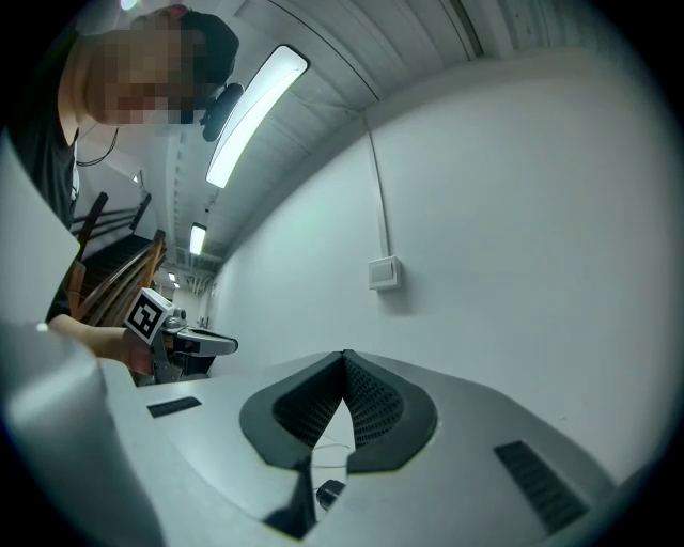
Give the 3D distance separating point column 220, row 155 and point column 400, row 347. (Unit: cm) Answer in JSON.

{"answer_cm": 151.7}

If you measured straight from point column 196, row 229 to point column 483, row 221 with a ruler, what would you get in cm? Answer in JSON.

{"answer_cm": 270.4}

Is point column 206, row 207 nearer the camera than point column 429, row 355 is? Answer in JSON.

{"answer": false}

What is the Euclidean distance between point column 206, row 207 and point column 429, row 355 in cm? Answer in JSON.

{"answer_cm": 276.5}

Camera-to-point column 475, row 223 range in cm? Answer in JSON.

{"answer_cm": 32.9}

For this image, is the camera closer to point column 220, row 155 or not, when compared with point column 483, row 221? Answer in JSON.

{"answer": false}

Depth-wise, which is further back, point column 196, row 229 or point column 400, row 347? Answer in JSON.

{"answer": "point column 196, row 229"}

